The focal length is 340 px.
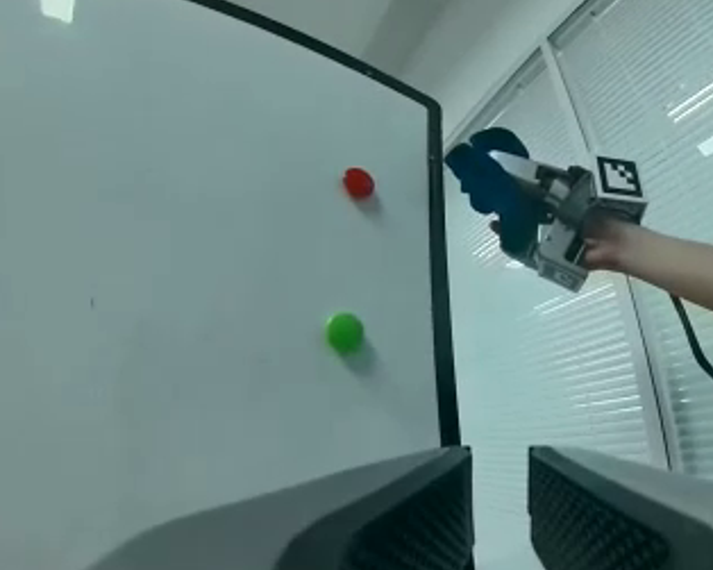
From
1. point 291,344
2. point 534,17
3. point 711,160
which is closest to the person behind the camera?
point 291,344

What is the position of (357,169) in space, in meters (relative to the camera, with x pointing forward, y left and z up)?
(0.310, 0.002, 0.103)

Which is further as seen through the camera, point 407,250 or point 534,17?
point 534,17

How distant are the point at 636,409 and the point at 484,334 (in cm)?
49.5

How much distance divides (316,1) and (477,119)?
1.414 m

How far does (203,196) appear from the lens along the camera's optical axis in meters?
0.270

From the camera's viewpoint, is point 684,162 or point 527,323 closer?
point 684,162

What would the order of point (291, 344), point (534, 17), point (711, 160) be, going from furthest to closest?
point (534, 17)
point (711, 160)
point (291, 344)

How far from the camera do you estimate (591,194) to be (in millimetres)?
283

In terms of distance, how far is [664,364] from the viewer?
16.25 inches

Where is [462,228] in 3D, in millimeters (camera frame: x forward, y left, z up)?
(1099, -341, 192)

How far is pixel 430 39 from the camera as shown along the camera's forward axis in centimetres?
168.6

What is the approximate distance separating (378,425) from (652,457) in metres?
0.534

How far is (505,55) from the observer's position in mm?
1006

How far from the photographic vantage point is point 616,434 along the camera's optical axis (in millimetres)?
494

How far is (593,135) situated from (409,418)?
74.2 centimetres

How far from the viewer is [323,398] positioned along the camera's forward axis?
0.248 metres

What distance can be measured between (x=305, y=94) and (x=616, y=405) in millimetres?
704

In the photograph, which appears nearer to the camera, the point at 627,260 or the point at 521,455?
the point at 627,260

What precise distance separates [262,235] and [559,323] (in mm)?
657

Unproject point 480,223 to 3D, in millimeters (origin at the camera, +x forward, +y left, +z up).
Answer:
(1000, -370, 192)

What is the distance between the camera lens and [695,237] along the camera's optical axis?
1.231ft

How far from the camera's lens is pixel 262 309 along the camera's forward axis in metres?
0.257
